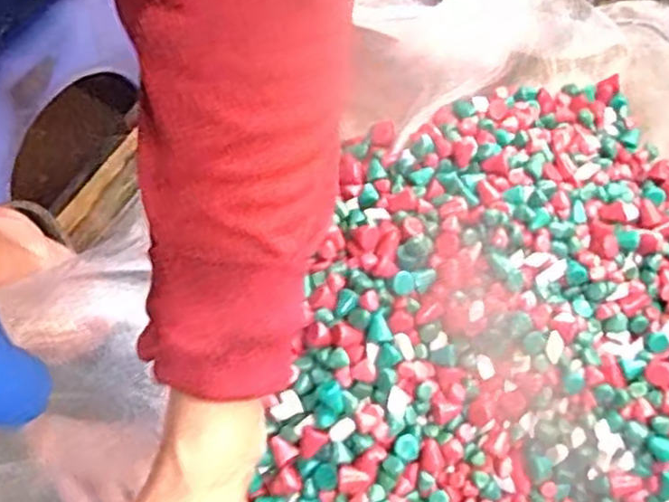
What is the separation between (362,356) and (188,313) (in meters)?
0.153

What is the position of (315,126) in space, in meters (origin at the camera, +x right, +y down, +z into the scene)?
(-0.006, -0.046, 0.265)

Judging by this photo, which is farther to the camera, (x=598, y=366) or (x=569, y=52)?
(x=569, y=52)

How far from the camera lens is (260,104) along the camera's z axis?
247 millimetres

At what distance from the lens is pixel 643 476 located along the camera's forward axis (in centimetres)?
38.5

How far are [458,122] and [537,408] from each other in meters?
0.198

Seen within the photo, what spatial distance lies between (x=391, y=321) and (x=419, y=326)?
0.017m

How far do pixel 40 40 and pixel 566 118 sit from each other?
0.357 m

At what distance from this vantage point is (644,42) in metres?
0.535

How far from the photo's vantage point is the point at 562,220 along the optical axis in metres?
0.441

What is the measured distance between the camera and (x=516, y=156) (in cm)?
46.6

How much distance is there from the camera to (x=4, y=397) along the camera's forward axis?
263 millimetres

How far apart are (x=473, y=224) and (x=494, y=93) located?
0.143 m

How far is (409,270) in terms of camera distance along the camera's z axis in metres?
0.411

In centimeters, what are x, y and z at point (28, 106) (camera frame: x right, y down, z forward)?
(-20.2, -9.5, 49.3)

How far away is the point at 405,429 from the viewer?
1.280 ft

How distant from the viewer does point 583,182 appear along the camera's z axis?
1.519ft

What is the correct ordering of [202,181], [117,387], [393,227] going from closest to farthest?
1. [202,181]
2. [117,387]
3. [393,227]

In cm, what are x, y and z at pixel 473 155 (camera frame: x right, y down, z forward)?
(9.0, -6.2, 45.6)

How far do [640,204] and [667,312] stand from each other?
73 mm

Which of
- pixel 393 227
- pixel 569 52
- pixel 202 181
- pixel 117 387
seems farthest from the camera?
pixel 569 52

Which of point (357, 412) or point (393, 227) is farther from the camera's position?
point (393, 227)

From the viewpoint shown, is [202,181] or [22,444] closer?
[202,181]
